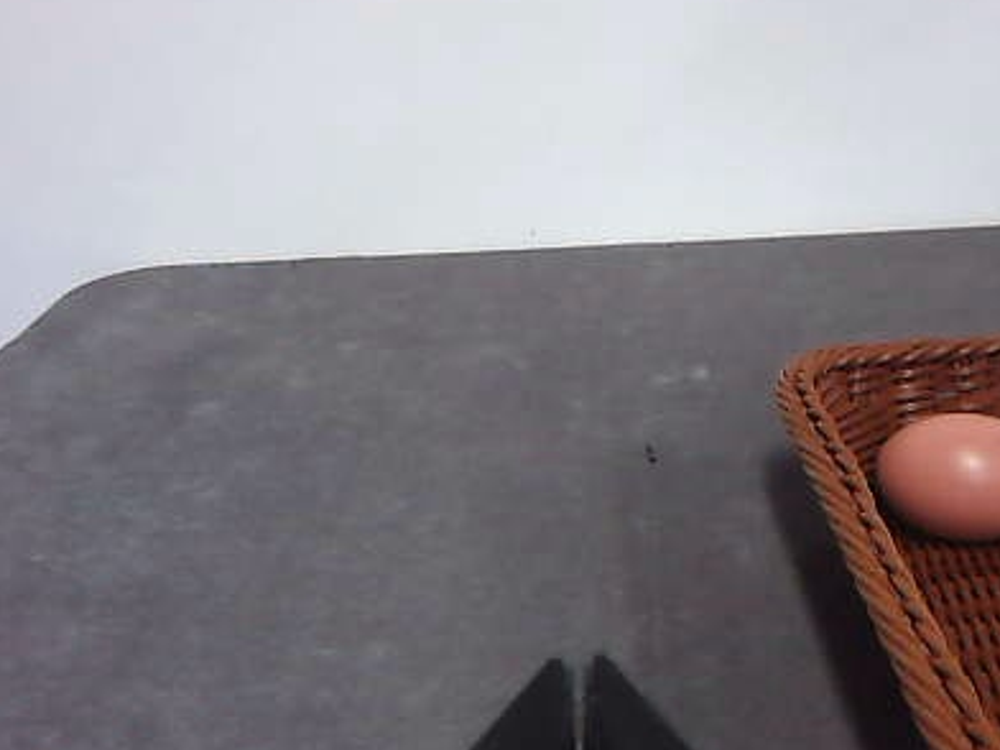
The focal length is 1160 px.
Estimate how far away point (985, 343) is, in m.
0.46
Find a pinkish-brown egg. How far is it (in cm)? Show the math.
Pixel: (965, 475)
Edge pixels: (969, 414), (969, 539)
Apparent size = 539 - 414 = 125 px
True size ~ 4.5 cm
Distance from the camera = focal length * true size / apparent size = 1160 * 4.5 / 125 = 41.8 cm
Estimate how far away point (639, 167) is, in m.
0.76
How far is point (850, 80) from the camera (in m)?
0.73
